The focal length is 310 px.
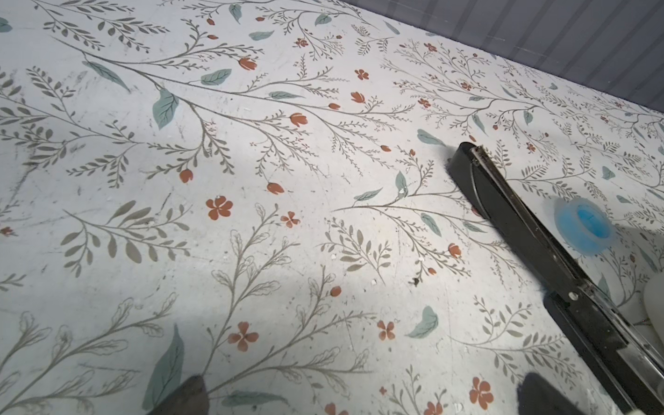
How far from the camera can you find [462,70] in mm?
409

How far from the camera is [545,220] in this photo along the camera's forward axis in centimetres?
28.8

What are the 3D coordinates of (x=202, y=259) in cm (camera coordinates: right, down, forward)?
(-7.5, 2.8, 19.2)

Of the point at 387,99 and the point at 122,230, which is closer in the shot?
the point at 122,230

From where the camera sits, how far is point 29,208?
18.6 cm

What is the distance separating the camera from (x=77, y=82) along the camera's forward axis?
240mm

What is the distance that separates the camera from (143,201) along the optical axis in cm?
20.3

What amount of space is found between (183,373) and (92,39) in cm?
25.2

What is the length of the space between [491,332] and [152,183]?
24.3cm

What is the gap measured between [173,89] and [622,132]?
60.1 centimetres

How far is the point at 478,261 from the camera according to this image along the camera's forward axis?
9.45 inches

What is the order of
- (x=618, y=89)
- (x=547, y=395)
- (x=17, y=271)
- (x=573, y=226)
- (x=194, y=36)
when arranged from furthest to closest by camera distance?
(x=618, y=89), (x=194, y=36), (x=573, y=226), (x=17, y=271), (x=547, y=395)

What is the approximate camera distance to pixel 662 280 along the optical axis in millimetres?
246

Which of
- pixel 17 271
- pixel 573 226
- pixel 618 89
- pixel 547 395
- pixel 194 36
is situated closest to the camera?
pixel 547 395

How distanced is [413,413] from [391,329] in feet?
0.144

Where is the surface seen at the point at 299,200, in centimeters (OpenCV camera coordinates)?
(-2.2, -0.5, 23.1)

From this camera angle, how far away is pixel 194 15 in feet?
1.045

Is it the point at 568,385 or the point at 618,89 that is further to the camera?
the point at 618,89

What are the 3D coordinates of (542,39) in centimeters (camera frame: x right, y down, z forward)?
(35.0, -26.1, 49.3)

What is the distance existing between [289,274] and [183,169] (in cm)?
9.9

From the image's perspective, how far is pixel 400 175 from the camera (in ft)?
0.888

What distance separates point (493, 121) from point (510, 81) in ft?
0.397

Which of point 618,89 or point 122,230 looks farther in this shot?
point 618,89
